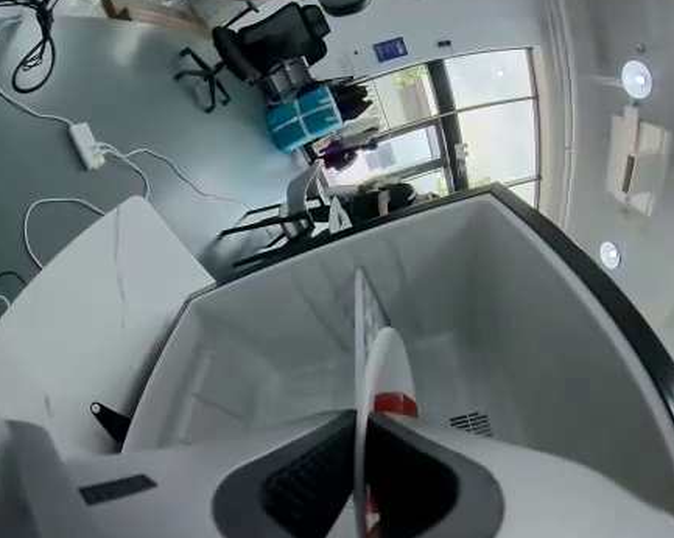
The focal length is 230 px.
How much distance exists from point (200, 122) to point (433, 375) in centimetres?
250.2

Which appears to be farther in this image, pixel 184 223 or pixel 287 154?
pixel 287 154

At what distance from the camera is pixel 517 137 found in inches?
128.36

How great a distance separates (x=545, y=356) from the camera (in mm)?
139

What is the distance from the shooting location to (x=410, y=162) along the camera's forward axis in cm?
398.6

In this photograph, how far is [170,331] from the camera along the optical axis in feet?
0.95

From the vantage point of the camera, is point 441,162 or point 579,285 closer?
point 579,285

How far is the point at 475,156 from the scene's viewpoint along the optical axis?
3635 millimetres

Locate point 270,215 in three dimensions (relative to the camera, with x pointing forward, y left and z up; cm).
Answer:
(226.0, 64.8, 52.3)

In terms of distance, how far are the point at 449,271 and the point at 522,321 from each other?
0.10m

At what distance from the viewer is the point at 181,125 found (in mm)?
1588

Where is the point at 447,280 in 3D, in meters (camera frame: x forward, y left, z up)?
(0.259, -0.131, -0.012)

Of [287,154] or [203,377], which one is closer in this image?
[203,377]

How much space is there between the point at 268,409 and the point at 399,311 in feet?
0.90

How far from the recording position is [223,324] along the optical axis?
1.091 feet

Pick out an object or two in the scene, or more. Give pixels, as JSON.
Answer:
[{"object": "white plate", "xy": [383, 361]}]

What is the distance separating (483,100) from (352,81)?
2152 mm

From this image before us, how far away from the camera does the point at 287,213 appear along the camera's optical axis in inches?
64.28
